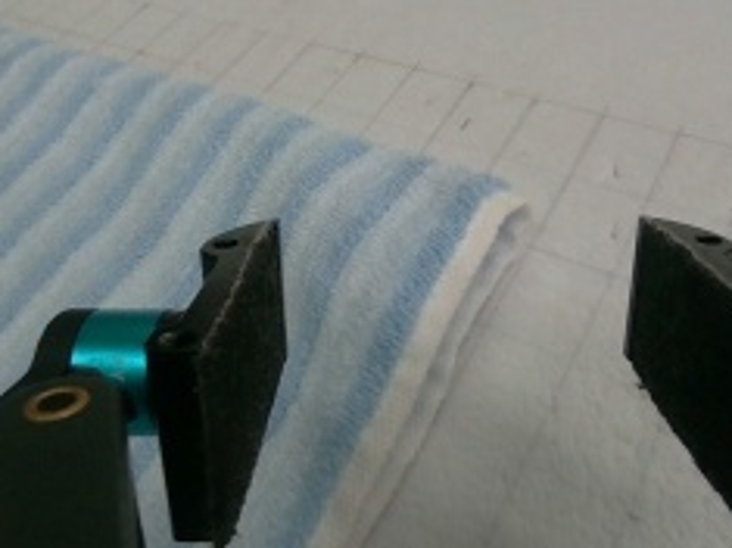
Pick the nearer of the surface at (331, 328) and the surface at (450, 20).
surface at (331, 328)

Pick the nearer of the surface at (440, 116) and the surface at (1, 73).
surface at (440, 116)

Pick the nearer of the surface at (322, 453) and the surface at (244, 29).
surface at (322, 453)

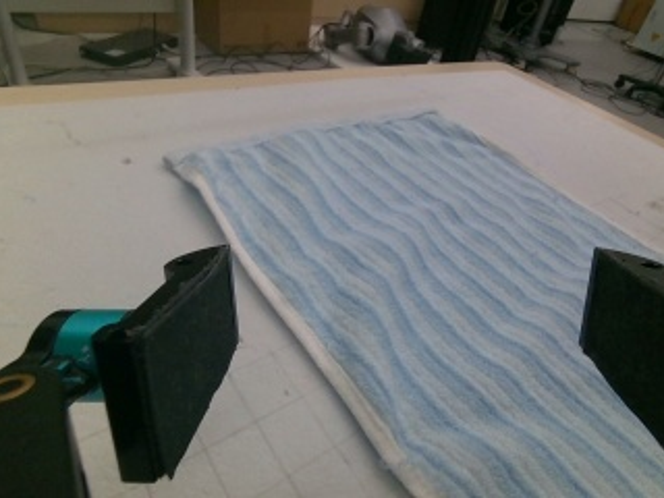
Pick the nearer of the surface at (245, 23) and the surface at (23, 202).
surface at (23, 202)

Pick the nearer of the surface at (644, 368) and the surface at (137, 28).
surface at (644, 368)

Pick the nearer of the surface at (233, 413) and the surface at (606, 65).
surface at (233, 413)

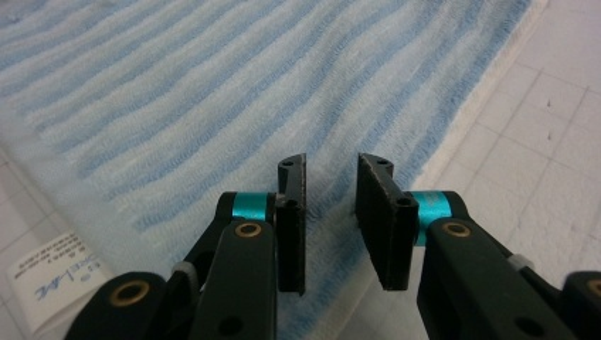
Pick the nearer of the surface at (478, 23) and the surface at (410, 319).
surface at (410, 319)

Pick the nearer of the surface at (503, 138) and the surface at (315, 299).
surface at (315, 299)

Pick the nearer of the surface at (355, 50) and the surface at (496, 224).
surface at (496, 224)

